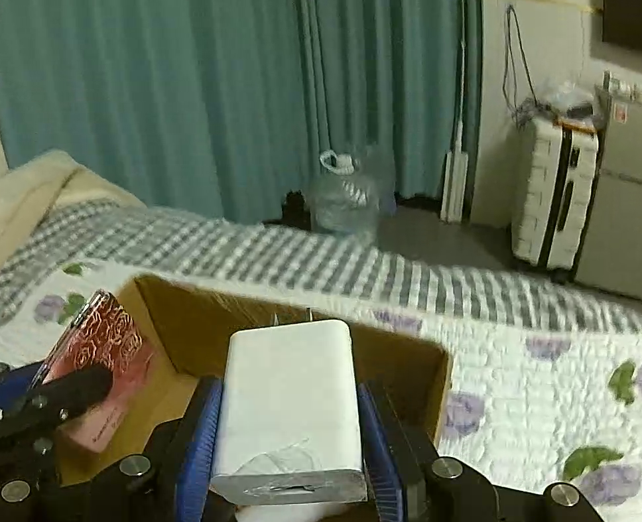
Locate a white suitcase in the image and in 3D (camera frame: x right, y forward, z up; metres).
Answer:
(554, 195), at (0.881, 1.351, 0.252)

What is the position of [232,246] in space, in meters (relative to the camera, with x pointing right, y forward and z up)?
(-0.102, 0.465, 0.017)

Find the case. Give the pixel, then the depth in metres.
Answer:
(106, 351), 0.171 metres

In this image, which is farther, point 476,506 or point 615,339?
point 615,339

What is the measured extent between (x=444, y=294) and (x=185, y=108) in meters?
1.255

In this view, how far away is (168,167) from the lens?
1319mm

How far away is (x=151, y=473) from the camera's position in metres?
0.068

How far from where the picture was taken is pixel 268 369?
0.113 m

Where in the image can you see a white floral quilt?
[590, 421]

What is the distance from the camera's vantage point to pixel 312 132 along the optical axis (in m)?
2.133

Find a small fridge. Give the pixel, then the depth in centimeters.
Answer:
[630, 195], 121.5 centimeters

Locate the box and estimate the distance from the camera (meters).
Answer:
[424,388], 0.232 meters

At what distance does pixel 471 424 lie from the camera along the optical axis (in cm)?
27.6

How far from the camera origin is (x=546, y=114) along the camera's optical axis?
1384 mm

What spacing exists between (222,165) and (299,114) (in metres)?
0.668

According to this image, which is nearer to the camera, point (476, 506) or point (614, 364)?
point (476, 506)

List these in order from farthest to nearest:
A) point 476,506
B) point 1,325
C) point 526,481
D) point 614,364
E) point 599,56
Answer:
1. point 599,56
2. point 1,325
3. point 614,364
4. point 526,481
5. point 476,506

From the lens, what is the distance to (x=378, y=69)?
186.6 cm

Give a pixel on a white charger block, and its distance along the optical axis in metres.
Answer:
(292, 401), 0.103 metres

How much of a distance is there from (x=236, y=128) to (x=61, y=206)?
1101mm

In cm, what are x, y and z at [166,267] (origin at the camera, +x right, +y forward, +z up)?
(-17.3, 43.7, -0.6)

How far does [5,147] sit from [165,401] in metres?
0.884

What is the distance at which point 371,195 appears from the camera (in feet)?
4.926
